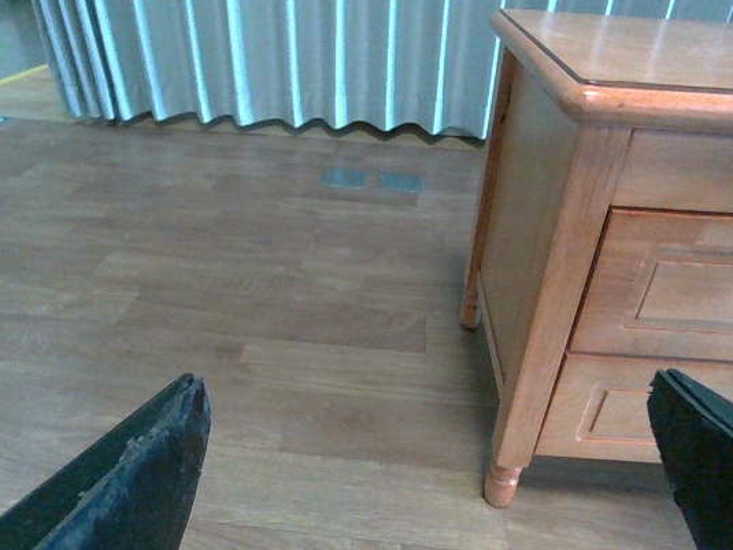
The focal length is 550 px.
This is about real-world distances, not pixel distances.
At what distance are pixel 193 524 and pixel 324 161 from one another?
1.257m

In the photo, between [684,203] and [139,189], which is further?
[139,189]

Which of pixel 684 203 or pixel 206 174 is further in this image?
pixel 206 174

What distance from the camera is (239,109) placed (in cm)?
186.9

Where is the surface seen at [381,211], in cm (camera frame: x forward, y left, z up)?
(140.8, -3.9, 16.1)

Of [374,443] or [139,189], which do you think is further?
[139,189]

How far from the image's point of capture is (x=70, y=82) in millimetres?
1866

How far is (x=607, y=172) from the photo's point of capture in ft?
1.350

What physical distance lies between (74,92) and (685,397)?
2184 mm

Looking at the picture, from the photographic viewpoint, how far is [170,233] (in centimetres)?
127.7

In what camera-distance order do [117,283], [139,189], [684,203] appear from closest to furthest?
[684,203] → [117,283] → [139,189]

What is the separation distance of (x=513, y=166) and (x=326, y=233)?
2.260 ft

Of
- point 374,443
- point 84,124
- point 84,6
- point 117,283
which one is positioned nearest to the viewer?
point 374,443

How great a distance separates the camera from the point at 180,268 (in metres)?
1.149

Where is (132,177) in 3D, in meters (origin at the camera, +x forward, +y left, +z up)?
(1.571, 0.671, 0.278)

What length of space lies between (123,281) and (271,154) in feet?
2.638

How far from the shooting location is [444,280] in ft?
3.707

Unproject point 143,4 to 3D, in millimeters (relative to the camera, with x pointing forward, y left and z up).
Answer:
(1699, 690, 834)

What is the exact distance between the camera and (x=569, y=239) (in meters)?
0.447

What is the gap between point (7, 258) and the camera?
1166 mm

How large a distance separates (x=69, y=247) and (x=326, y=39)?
3.348ft

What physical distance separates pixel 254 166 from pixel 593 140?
138.9 centimetres

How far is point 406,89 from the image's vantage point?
6.053 feet
